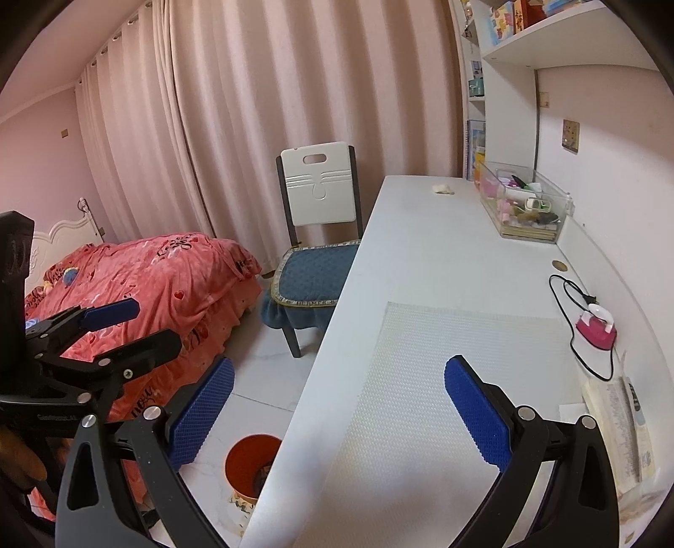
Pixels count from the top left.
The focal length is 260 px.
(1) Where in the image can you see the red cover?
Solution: (139, 278)
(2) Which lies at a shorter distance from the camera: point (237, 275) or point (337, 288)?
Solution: Point (337, 288)
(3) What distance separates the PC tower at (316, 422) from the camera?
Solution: PC tower not visible
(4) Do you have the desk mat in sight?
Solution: Yes
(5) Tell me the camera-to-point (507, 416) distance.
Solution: 2.5 in
